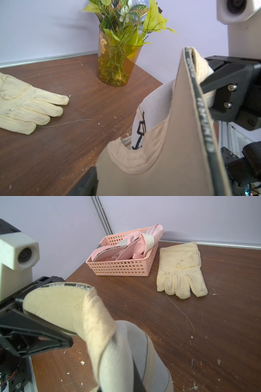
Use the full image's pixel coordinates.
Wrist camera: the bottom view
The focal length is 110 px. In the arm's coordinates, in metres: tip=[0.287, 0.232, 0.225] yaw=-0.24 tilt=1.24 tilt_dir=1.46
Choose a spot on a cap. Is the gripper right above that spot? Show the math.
Cap: at (62, 304)
Where the gripper would land: (116, 357)
Error right in the image ≈ -0.038 m
Error up in the image ≈ 0.035 m
Image right, in the arm's axes = (cos(yaw), sin(yaw)) = (cos(-0.24), sin(-0.24)) = (0.971, -0.238)
Image up, in the arm's axes = (-sin(yaw), cos(yaw)) = (0.238, 0.971)
Move = error right × image right + error up × image up = -0.038 × (0.971, -0.238) + 0.035 × (0.238, 0.971) = (-0.029, 0.043) m
New position = tip + move = (0.287, 0.232) + (-0.029, 0.043) = (0.258, 0.275) m
Length of the move = √((-0.029)² + 0.043²) = 0.052 m
Lined up (within 0.02 m)? 0.052 ≥ 0.02, so no
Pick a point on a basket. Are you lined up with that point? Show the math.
Basket: at (122, 269)
Where the gripper would land: (116, 357)
Error right in the image ≈ -0.028 m (measured in the arm's xy plane; from this camera angle, the point appears right of the landing spot)
Error up in the image ≈ 0.342 m
Image right, in the arm's axes = (cos(yaw), sin(yaw)) = (cos(-0.24), sin(-0.24)) = (0.971, -0.238)
Image up, in the arm's axes = (-sin(yaw), cos(yaw)) = (0.238, 0.971)
Move = error right × image right + error up × image up = -0.028 × (0.971, -0.238) + 0.342 × (0.238, 0.971) = (0.054, 0.339) m
New position = tip + move = (0.287, 0.232) + (0.054, 0.339) = (0.341, 0.571) m
Length of the move = √(0.054² + 0.339²) = 0.343 m
Lined up (within 0.02 m)? 0.343 ≥ 0.02, so no
